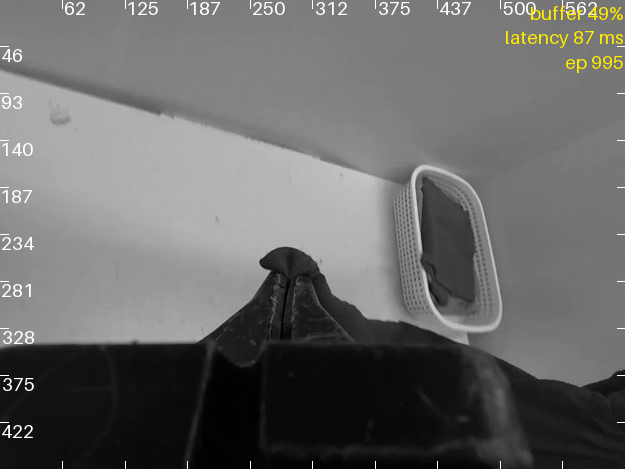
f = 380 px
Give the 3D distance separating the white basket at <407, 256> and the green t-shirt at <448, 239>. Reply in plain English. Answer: The distance of the white basket at <407, 256> from the green t-shirt at <448, 239> is about 0.121 m.
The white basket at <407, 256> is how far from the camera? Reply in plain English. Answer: The z-distance from the camera to the white basket at <407, 256> is 0.784 m.
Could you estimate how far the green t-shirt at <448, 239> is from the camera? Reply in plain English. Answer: The green t-shirt at <448, 239> appears at a camera distance of 0.835 m.
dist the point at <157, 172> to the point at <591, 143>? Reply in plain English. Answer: Going straight from the point at <157, 172> to the point at <591, 143> covers 0.815 m.
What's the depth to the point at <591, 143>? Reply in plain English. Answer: The image puts the point at <591, 143> at a depth of 0.747 m.
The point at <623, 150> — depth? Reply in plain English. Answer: By my estimate, the point at <623, 150> is 0.700 m from the camera.
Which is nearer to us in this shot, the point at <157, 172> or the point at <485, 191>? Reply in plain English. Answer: Comparing the point at <157, 172> and the point at <485, 191>, the smaller distance from the camera belongs to the point at <157, 172>.
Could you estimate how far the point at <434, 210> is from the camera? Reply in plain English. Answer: Seen from the camera, the point at <434, 210> lies at a depth of 0.805 m.
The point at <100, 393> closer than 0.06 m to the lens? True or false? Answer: true
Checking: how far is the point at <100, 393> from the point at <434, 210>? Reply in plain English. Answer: The distance of the point at <100, 393> from the point at <434, 210> is about 0.829 m.
